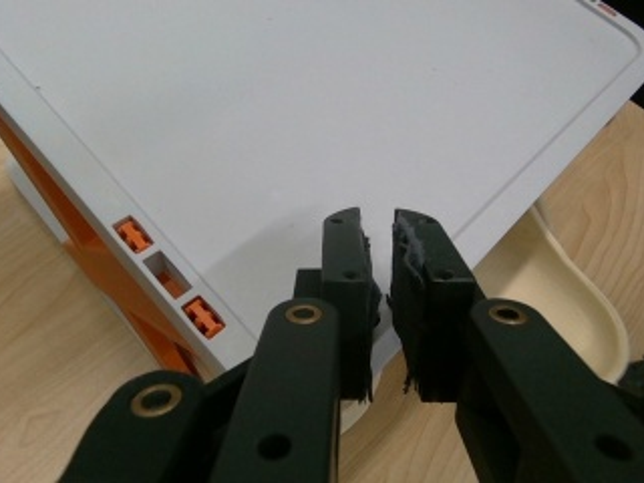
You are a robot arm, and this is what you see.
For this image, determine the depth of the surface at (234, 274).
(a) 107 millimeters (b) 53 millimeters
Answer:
a
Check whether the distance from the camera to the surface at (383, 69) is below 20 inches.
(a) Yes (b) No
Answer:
a
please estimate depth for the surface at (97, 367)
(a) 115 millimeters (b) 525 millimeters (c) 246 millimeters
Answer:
c
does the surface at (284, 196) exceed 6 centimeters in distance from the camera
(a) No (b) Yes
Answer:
b
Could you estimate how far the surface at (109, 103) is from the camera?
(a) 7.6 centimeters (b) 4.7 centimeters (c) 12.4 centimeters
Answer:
c
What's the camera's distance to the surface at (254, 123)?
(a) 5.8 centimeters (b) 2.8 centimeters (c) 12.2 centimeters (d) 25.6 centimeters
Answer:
c
